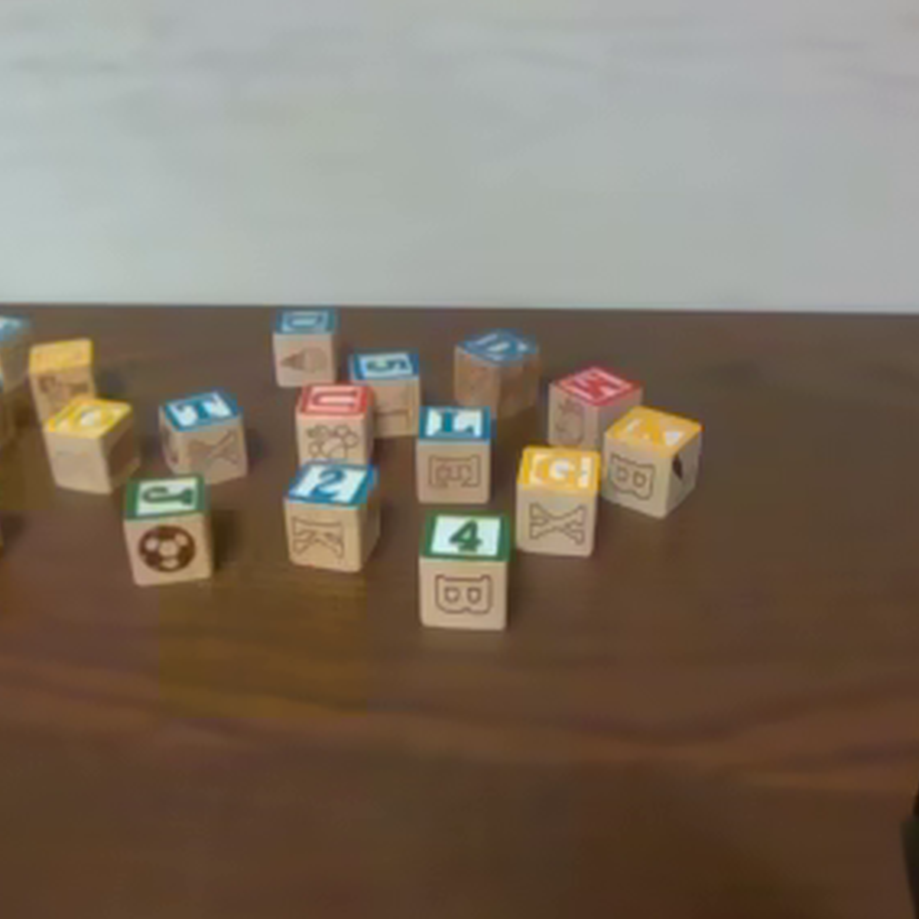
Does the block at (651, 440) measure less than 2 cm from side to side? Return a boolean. False
